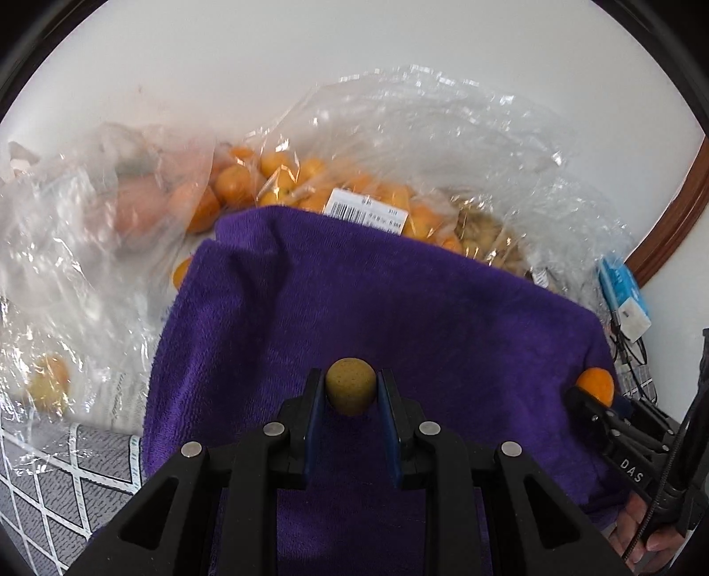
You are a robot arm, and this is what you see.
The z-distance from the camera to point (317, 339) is 148 millimetres.
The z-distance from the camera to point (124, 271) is 108 millimetres.
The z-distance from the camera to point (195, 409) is 86 millimetres.
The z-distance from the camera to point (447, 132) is 190 millimetres.
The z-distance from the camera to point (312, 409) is 86 millimetres.
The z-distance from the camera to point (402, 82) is 139 millimetres.
